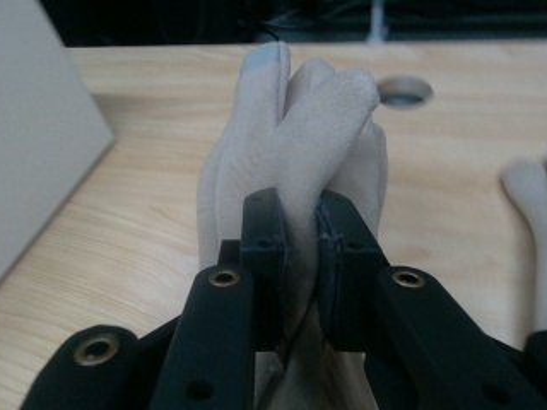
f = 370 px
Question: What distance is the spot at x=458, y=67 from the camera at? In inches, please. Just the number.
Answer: 13.3

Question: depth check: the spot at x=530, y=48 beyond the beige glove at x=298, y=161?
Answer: yes

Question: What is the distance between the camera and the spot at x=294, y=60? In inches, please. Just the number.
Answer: 15.3

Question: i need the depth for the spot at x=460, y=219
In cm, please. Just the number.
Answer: 23.1

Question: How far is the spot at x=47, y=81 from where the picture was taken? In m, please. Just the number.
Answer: 0.260

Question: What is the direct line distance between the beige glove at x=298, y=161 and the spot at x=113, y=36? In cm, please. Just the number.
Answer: 145.4

